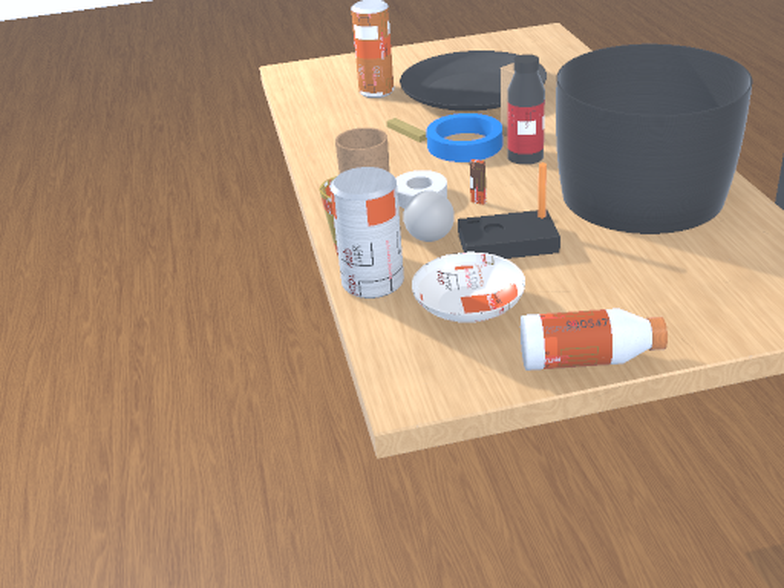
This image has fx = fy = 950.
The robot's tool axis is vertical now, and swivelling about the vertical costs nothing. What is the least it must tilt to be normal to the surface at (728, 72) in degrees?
90 degrees

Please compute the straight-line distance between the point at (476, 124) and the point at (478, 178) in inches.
7.8in

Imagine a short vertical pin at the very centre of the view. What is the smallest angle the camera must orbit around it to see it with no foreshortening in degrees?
34 degrees

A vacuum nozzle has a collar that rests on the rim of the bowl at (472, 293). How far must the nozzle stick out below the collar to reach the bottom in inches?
1.0in

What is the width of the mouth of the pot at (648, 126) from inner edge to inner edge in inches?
8.0in

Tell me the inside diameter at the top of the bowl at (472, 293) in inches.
4.3in

